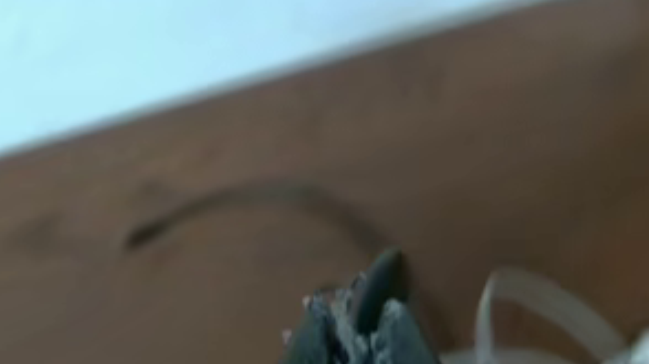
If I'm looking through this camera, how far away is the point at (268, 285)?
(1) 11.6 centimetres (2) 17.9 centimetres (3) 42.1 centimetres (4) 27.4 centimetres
3
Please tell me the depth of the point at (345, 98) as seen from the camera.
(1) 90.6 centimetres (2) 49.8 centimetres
2
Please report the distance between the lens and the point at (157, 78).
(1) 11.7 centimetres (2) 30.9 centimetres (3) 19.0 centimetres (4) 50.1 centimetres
4
